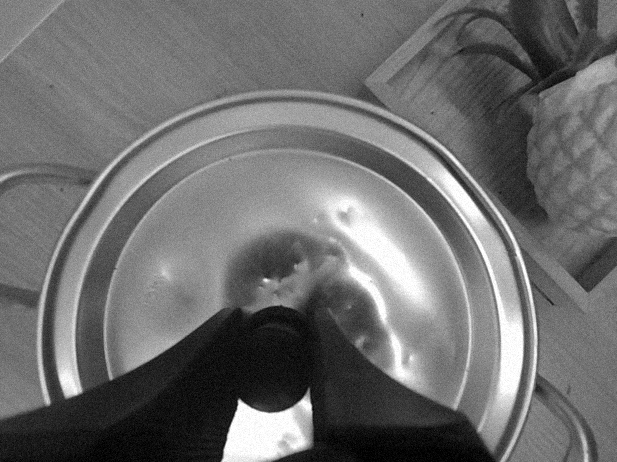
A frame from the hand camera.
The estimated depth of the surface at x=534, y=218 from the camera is 7.8 inches.
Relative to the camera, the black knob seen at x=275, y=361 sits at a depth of 4.4 inches.
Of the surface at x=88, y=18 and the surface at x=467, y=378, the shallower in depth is the surface at x=467, y=378.
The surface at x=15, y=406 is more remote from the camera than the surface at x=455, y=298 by 2.6 inches.
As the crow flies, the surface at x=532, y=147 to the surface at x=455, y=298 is 3.5 inches.
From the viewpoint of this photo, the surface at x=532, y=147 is 6.8 inches away.
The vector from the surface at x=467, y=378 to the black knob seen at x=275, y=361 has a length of 2.8 inches.
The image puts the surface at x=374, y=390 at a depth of 2.7 inches.
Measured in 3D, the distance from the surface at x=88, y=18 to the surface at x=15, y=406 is 8.4 inches.
